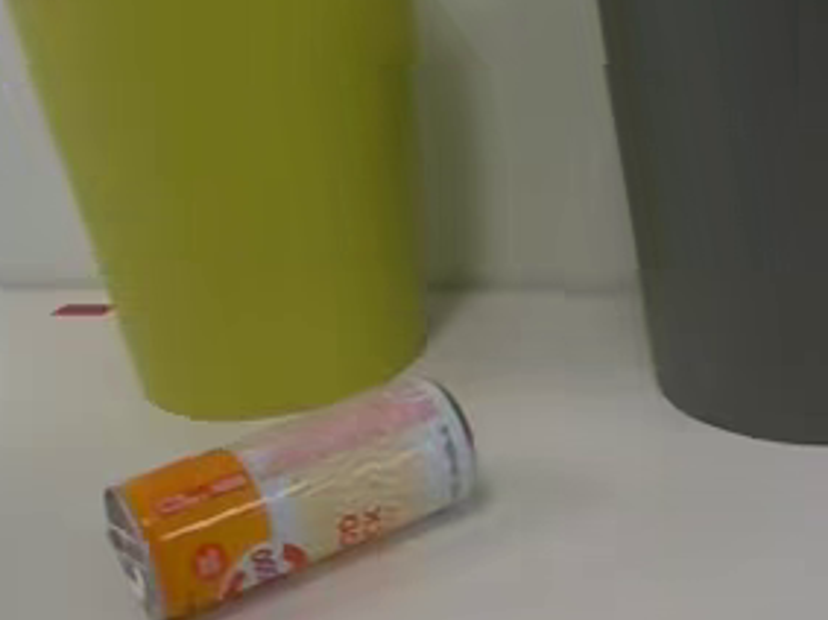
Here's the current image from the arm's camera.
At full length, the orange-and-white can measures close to 13.5 centimeters.
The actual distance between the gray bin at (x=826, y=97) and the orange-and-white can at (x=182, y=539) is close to 26.6 centimeters.
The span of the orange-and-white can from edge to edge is 5.3 centimeters.
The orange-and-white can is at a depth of 39.0 centimeters.
